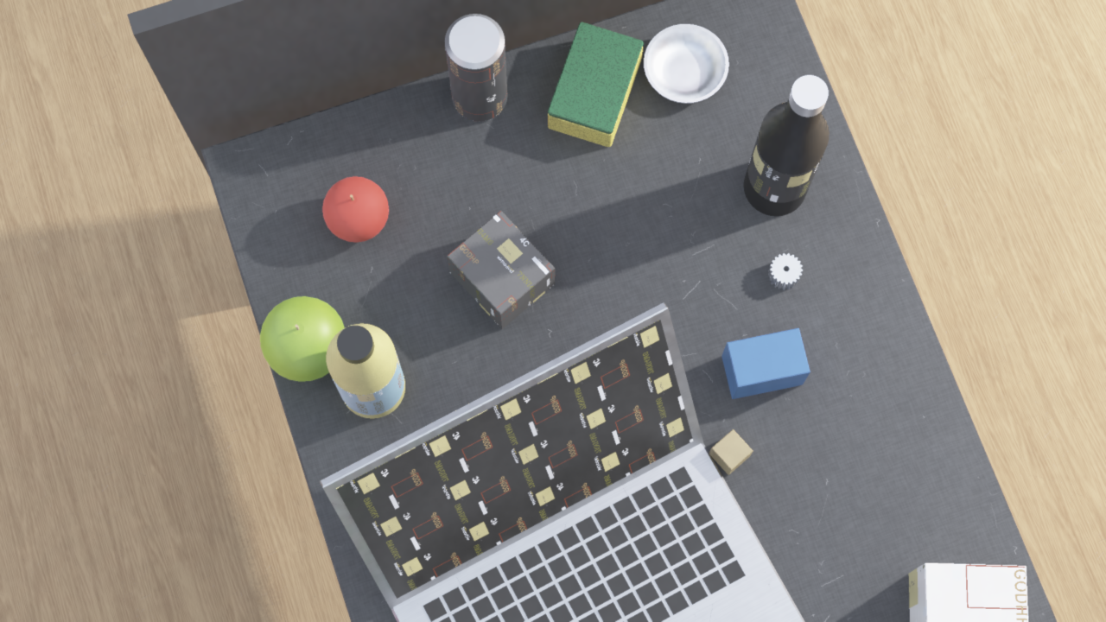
Tell me whether the gear near <785, 271> is closer to the camera than pixel <117, 6>.
A) Yes
B) No
Answer:
A
does the camera sit more than 1.1 metres from the sponge near <594, 84>
A) Yes
B) No
Answer:
A
What is the true 3D distance from the bottle near <365, 371> to pixel <714, 460>?
A) 0.2 metres
B) 0.5 metres
C) 0.9 metres
D) 0.3 metres
Answer:
D
